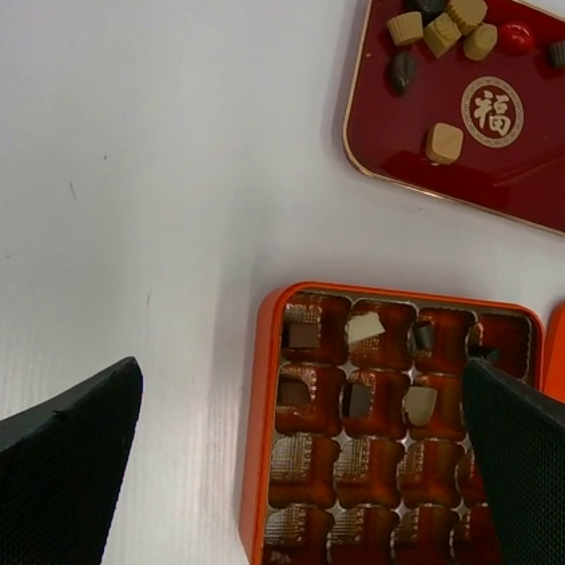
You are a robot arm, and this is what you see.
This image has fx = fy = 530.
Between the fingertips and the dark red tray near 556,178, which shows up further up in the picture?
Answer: the dark red tray near 556,178
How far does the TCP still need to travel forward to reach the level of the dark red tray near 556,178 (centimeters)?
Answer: roughly 26.4 centimeters
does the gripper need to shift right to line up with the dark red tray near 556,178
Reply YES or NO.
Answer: YES
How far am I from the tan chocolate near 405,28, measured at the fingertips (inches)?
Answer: roughly 12.7 inches
